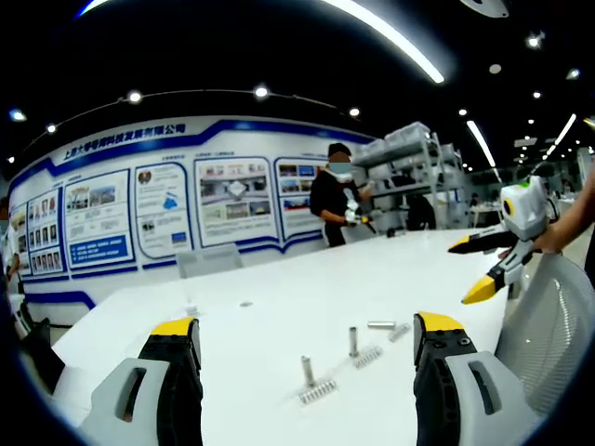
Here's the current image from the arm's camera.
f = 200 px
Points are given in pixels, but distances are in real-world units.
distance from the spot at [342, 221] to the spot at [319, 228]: 1.22 metres
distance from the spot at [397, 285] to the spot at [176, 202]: 2.21 metres
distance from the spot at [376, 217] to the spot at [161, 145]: 2.99 metres
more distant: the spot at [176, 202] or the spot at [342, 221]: the spot at [176, 202]
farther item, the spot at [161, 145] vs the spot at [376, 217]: the spot at [376, 217]
